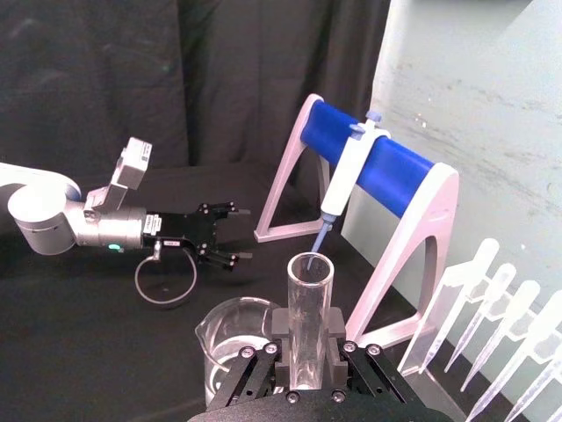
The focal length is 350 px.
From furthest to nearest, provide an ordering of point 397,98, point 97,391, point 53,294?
1. point 397,98
2. point 53,294
3. point 97,391

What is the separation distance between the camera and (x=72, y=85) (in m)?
0.69

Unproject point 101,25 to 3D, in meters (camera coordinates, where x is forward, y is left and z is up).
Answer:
(0.656, 0.343, 0.357)

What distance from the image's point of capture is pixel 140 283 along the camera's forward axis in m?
0.53

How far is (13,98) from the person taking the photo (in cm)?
66.9

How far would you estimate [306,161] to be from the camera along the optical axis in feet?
3.29

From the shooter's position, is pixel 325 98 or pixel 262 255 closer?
pixel 262 255

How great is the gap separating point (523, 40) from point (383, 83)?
1.114 feet

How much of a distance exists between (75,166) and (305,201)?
53.0cm

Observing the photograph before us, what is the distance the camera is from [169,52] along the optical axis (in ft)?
2.39

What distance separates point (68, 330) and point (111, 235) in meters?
0.14

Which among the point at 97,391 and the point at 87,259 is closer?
the point at 97,391

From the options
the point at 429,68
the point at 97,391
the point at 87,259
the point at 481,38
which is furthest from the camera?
the point at 429,68

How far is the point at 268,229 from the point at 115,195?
33.0 cm

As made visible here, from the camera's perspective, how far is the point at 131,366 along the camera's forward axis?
419mm

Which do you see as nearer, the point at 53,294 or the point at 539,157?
the point at 53,294

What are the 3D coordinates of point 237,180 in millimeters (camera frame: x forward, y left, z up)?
(862, 106, 77)

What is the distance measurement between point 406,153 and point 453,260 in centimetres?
52.5

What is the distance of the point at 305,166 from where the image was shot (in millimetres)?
1010

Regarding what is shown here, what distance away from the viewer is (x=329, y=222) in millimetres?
470

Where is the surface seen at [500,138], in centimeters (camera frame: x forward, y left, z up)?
(67.2, -43.3, 14.4)

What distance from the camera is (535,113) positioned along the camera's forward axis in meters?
0.61

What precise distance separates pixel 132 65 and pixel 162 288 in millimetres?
479
